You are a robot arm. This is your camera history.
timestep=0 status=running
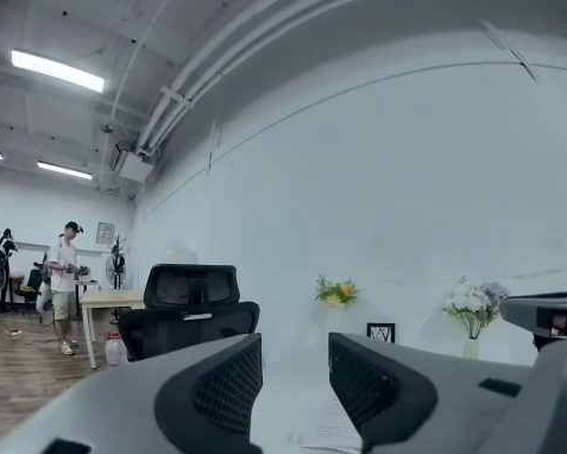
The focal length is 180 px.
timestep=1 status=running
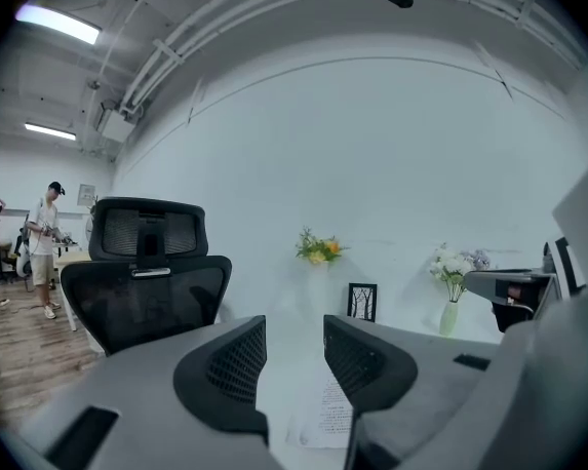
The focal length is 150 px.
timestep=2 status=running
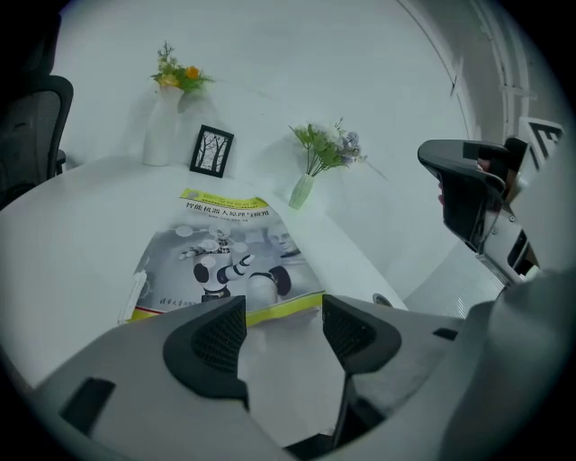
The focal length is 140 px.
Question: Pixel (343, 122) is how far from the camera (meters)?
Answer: 0.439

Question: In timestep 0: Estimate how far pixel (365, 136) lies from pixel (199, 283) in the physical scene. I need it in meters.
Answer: 0.990

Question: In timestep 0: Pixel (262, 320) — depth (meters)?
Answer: 0.983

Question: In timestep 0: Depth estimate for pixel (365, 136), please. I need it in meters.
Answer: 0.832

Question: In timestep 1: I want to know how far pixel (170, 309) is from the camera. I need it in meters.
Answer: 0.378

